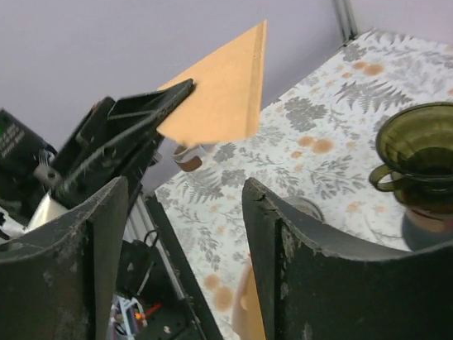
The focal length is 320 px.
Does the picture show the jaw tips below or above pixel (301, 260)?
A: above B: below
A
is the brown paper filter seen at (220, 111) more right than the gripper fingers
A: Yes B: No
A
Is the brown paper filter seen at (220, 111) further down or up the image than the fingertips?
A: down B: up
B
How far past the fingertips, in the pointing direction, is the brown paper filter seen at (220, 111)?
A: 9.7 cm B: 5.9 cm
B
